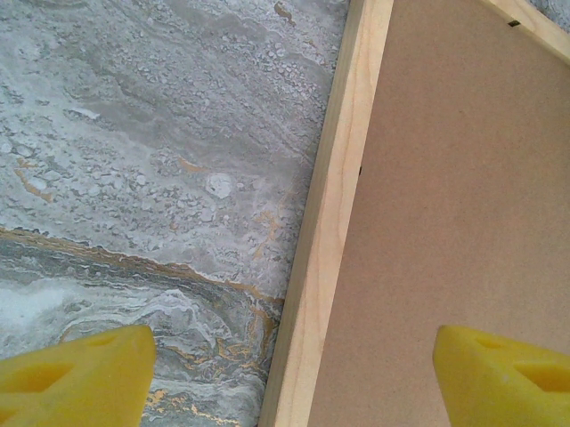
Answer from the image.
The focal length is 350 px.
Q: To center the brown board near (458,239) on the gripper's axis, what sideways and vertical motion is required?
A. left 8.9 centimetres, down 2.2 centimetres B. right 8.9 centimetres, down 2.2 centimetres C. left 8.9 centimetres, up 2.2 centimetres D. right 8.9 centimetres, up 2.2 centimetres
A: B
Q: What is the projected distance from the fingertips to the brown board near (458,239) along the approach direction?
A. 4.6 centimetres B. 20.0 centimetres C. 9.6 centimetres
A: C
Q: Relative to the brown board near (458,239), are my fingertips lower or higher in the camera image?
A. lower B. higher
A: A
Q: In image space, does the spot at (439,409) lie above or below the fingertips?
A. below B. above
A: A
